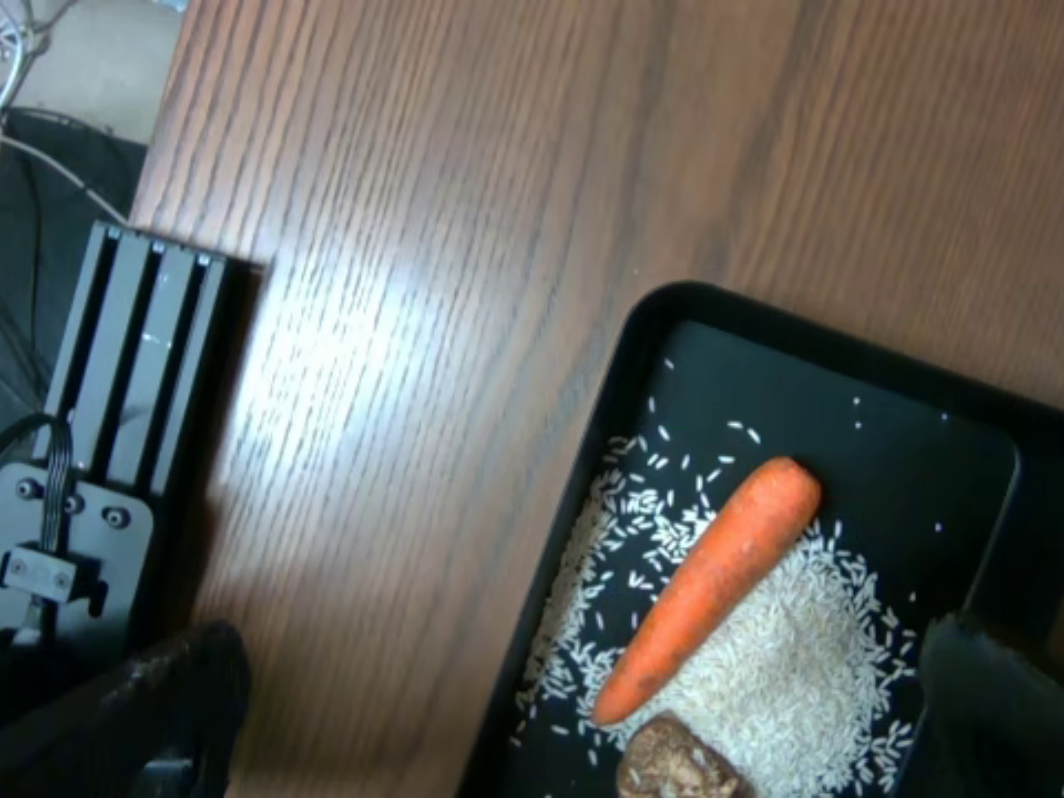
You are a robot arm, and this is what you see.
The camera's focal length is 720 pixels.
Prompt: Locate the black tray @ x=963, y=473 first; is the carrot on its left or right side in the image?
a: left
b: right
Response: a: left

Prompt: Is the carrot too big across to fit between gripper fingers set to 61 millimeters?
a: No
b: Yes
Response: a: No

